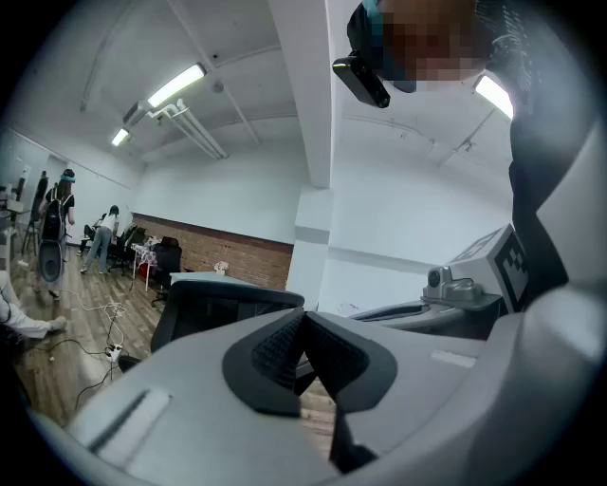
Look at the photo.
Operator: Give an estimate of the distance between the surface at (350, 279) and the surface at (201, 273). Answer in a sentence.
Robot: They're about 2.06 m apart.
Operator: what depth is the surface at (380, 123) at
Tell me briefly.
Robot: 1.49 m or so.
Operator: Find the distance between the surface at (392, 177) and the camera. Answer in a sentence.
Robot: It's 1.79 m away.
